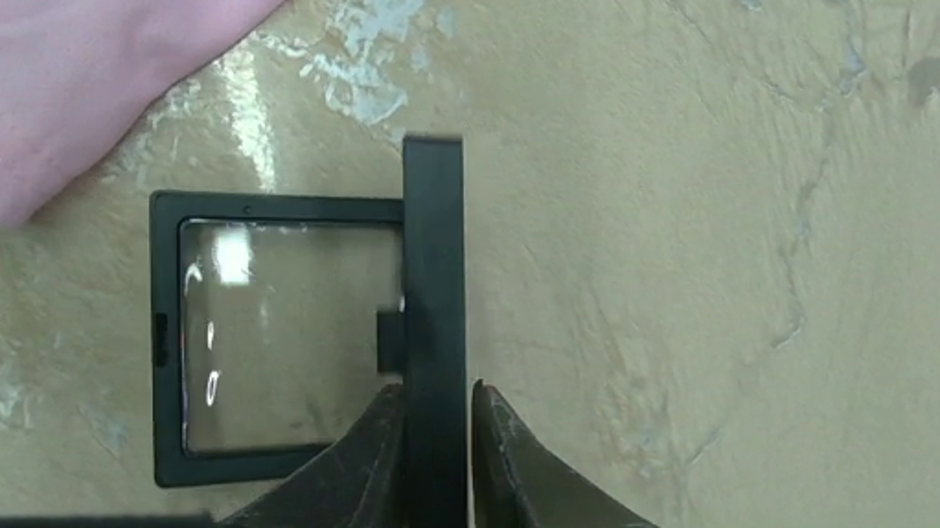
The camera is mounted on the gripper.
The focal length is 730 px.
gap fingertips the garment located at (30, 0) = 0.13 metres
